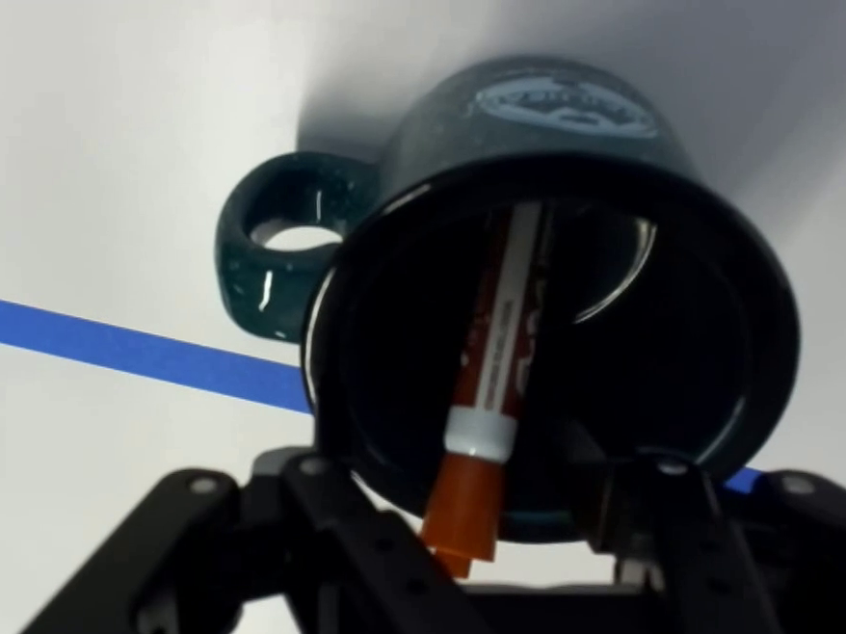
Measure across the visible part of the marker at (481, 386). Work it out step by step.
True span ≈ 1.6 cm
Endpoints: (457, 381), (523, 395)
Span in the image = √((523 − 457)² + (395 − 381)²) = 67 px
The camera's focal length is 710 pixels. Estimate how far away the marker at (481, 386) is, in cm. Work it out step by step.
Depth = focal length × true span ÷ span in the image = 710 × 1.6 ÷ 67 = 17.0 cm
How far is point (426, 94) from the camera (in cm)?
20.8
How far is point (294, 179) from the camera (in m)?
0.20
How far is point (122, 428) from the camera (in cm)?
32.3
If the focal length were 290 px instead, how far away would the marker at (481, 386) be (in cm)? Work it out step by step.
Depth = focal length × true span ÷ span in the image = 290 × 1.6 ÷ 67 = 6.9 cm
